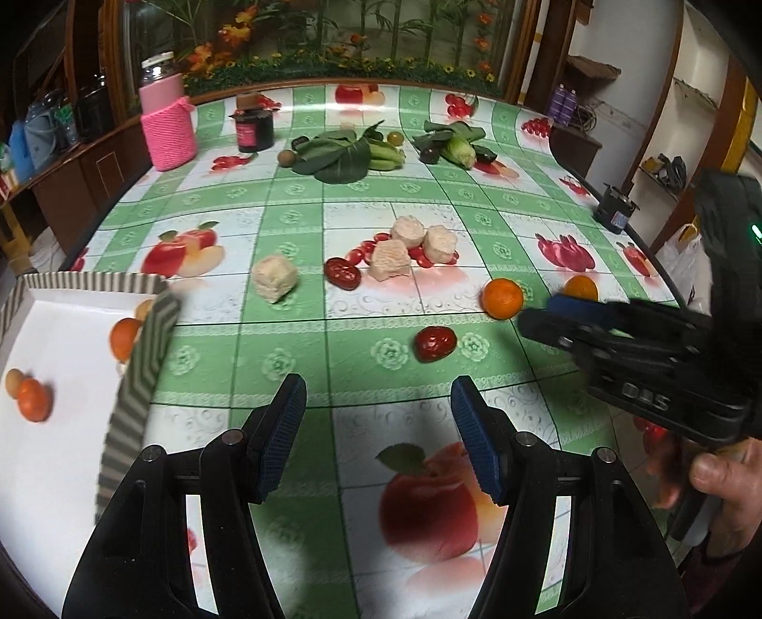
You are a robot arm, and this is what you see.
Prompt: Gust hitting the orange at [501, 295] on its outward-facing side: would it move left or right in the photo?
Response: Left.

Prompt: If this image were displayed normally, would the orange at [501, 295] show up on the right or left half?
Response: Right.

